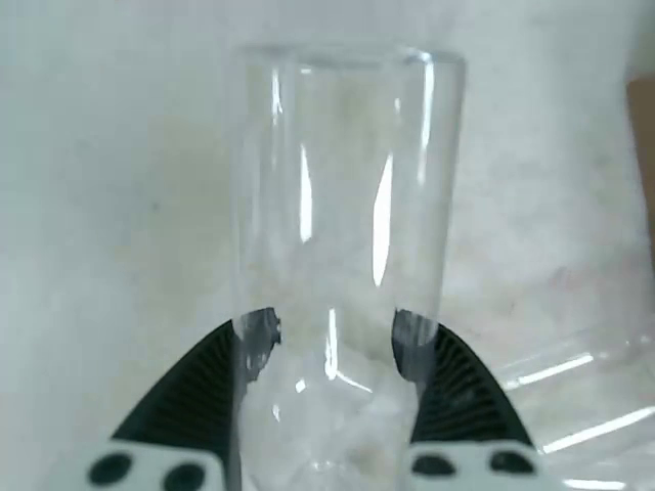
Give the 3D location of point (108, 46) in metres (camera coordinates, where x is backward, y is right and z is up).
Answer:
(-0.161, -0.079, 0.069)

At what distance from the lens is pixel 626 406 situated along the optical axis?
8.14 inches

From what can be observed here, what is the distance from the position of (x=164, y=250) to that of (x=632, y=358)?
7.95 inches

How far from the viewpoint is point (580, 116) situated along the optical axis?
176 millimetres

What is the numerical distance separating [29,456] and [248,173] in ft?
0.496

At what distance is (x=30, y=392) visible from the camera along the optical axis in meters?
0.184

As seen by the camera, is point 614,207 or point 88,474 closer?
point 88,474

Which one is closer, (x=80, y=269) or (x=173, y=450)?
(x=173, y=450)

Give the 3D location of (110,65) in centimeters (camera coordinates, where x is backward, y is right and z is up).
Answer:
(-16.2, -7.9, 6.3)

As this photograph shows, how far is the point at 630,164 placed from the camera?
18.3cm

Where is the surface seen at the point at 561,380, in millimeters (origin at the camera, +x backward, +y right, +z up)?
(-201, 98, -58)

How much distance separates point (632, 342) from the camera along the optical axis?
199mm

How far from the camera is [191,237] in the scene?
0.175 metres

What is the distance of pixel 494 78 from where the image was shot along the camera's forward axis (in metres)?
0.171

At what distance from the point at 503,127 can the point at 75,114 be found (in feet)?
0.512

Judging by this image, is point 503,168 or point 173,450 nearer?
point 173,450

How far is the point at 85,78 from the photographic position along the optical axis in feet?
0.534

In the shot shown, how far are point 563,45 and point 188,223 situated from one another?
0.504 feet

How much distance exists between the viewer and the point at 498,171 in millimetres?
179

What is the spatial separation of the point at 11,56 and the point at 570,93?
7.94 inches

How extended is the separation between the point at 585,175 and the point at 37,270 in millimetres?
214
